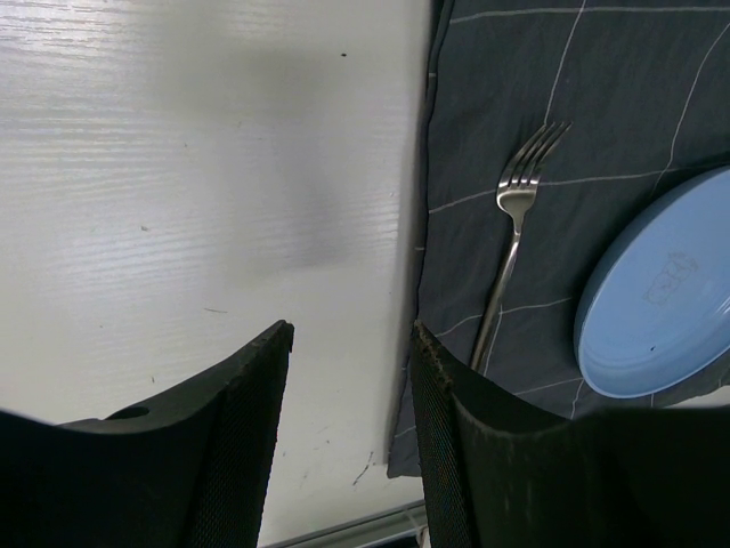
(1) Sideways distance, fingertips to the fork @ (522, 170)? (Unit: metres) Number only. Use signs: + is left.
Solution: -0.091
(2) How far is the fork @ (522, 170) beyond where the jaws currently end, along the gripper axis? (Unit: metres) Number only.
Solution: 0.119
